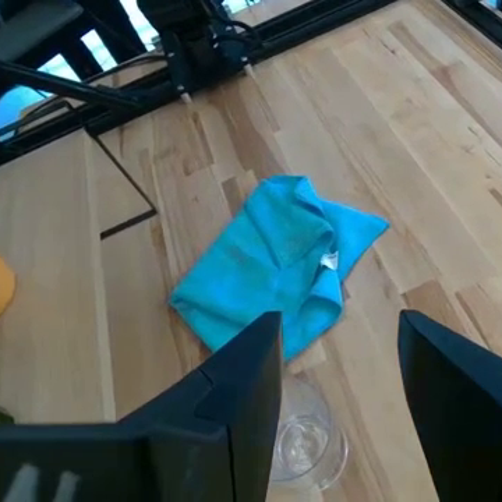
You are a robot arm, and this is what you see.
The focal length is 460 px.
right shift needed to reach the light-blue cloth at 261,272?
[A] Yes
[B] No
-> B
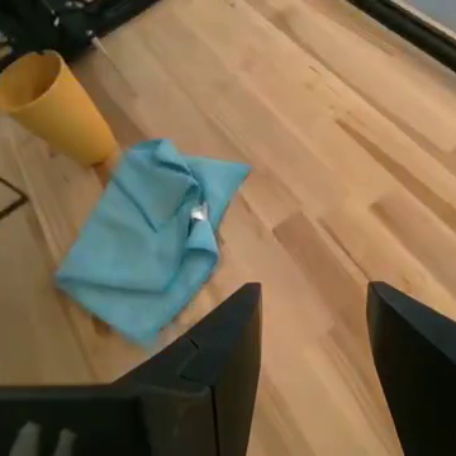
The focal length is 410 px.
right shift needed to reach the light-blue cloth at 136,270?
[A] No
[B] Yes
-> A
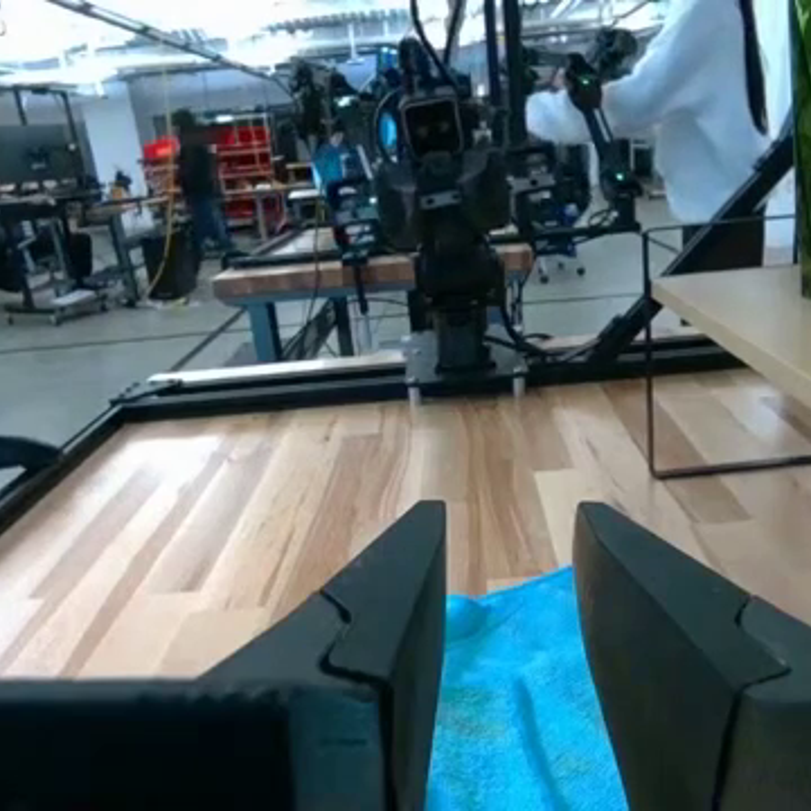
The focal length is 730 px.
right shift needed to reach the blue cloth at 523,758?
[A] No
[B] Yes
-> B
